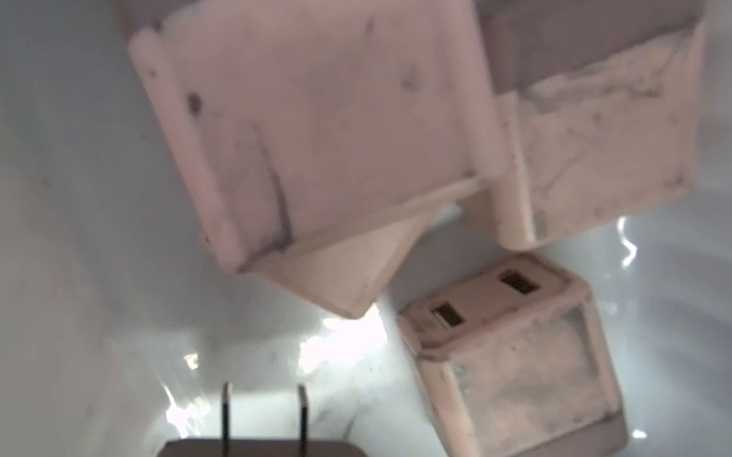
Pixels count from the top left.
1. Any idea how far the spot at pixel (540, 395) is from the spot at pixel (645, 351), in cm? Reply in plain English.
Just about 5.3 cm.
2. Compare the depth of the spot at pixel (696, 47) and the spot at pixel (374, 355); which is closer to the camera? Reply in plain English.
The spot at pixel (696, 47) is nearer the lens.
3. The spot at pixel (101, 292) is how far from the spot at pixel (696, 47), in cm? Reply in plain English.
Roughly 13.3 cm.
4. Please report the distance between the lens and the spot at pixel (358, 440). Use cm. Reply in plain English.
Roughly 14.1 cm.
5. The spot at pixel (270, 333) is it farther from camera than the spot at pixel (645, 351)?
no
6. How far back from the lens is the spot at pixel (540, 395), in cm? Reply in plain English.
The depth is 11.9 cm.
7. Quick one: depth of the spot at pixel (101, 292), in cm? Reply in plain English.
Roughly 10.6 cm from the viewpoint.
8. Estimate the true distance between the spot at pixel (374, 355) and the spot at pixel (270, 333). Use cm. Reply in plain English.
approx 3.0 cm
